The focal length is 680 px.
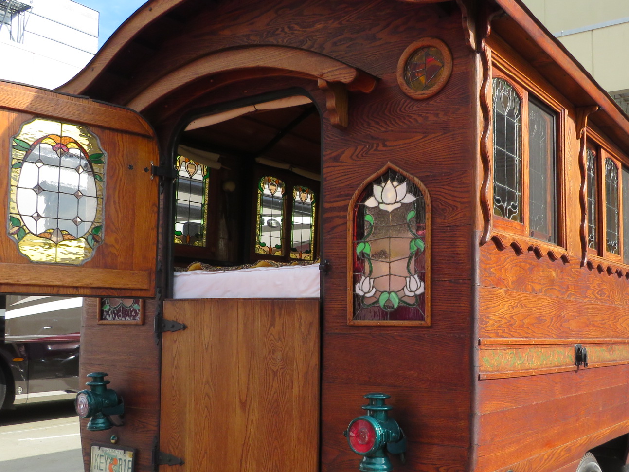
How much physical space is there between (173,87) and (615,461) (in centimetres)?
353

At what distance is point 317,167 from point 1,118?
2712mm

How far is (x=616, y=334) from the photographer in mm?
4131

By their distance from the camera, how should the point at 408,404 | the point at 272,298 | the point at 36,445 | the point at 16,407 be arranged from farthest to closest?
the point at 16,407 → the point at 36,445 → the point at 272,298 → the point at 408,404

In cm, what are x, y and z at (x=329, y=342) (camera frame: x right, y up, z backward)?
(7, -46, -293)

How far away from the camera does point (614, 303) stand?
416 cm

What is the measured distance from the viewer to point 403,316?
275 centimetres

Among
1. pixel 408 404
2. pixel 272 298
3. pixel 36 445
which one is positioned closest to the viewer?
pixel 408 404

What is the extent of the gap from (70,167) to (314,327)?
1.56m

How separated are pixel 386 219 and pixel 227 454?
1.36m

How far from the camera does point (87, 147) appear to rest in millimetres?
3644

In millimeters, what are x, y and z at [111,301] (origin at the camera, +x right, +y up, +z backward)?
(-1149, -377, -3961)

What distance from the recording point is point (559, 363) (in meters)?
3.23

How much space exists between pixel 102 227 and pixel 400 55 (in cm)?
178

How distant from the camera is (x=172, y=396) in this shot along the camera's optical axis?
138 inches

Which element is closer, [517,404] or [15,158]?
[517,404]

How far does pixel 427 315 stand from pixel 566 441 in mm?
1252

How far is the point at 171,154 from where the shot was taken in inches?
153

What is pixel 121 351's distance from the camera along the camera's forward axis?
3.82m

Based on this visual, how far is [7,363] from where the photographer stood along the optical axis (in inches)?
345

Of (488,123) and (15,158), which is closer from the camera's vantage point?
(488,123)

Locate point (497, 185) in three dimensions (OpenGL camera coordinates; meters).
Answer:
(0.79, 0.22, -2.89)
